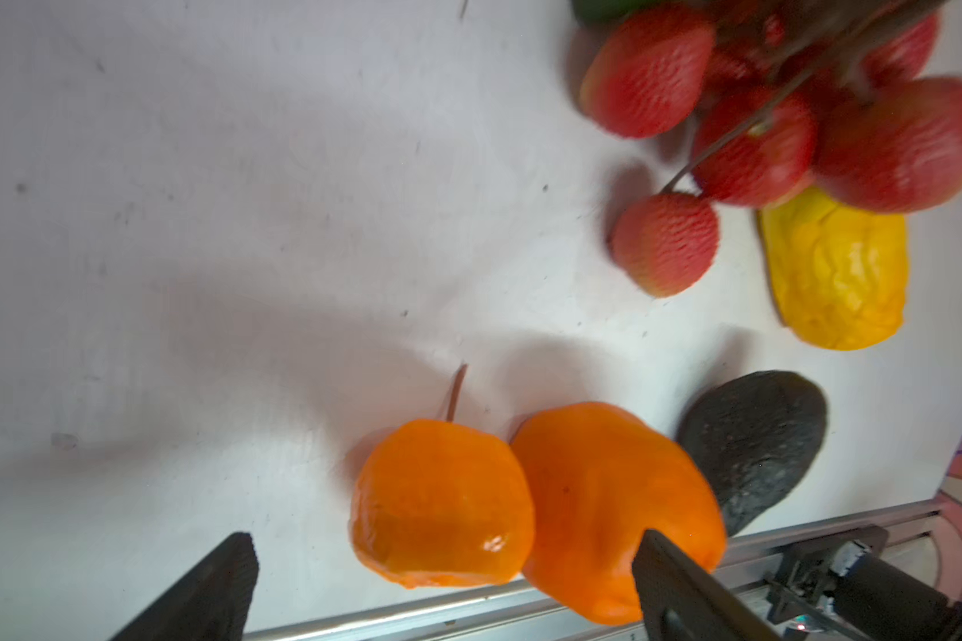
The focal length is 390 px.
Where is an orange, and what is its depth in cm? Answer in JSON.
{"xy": [613, 479], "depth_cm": 12.2}
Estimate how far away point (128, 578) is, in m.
0.122
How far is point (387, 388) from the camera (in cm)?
14.1
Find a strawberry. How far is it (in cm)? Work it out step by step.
Position in the image: (644, 77)
Edges: (601, 50), (699, 89)
Span in pixels = √((699 − 601)² + (89 − 50)²) = 105 px
Physical span ≈ 3.2 cm
Distance from the camera = focal length × physical span / span in pixels = 390 × 3.2 / 105 = 11.9 cm
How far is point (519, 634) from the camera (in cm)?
20.9
